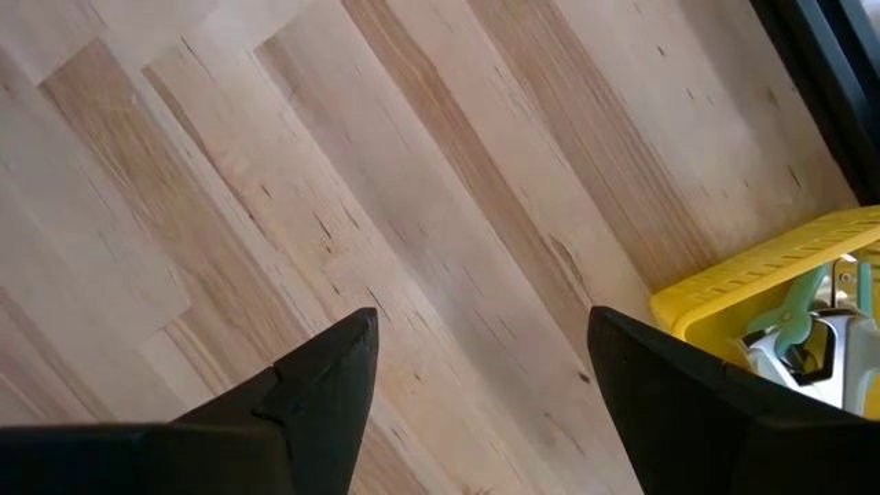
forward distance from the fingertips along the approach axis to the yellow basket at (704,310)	40 mm
